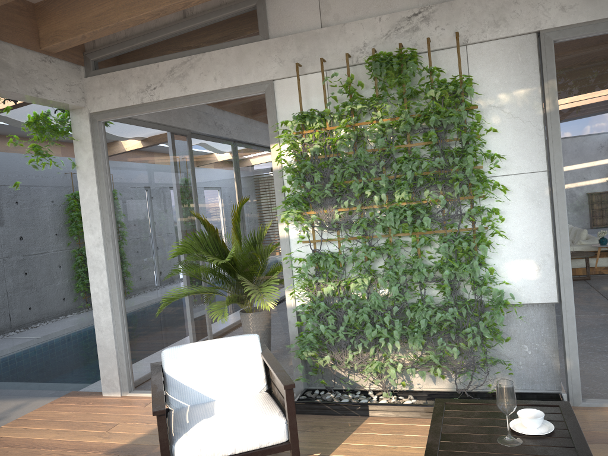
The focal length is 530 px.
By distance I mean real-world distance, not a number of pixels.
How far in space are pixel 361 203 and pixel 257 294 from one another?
1.23 meters

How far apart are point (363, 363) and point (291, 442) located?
1163 mm

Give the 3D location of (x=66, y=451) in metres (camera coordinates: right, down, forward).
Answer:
(-1.73, 1.63, 3.84)

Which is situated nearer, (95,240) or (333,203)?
(333,203)

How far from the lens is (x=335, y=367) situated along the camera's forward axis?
4.13 meters

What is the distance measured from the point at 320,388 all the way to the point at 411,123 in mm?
2267

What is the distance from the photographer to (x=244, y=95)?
440 centimetres

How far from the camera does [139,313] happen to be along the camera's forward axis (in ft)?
16.0

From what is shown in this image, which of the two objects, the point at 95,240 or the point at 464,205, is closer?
the point at 464,205

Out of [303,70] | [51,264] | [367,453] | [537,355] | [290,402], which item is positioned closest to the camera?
[290,402]

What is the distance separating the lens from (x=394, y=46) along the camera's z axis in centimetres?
394

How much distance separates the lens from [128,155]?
4.80 metres

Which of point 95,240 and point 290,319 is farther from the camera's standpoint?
point 95,240

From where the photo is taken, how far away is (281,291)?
443cm

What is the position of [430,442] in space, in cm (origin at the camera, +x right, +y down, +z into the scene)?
(61, 103, 254)

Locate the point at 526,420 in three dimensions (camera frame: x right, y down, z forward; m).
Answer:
(1.08, 0.93, 2.54)

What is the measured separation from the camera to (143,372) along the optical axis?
193 inches

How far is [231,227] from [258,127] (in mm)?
873

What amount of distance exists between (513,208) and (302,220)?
61.8 inches

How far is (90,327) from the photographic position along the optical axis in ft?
29.6

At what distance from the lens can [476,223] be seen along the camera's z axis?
12.7ft

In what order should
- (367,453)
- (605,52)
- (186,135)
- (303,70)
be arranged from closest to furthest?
(367,453)
(605,52)
(303,70)
(186,135)

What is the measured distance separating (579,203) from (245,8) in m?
2.98
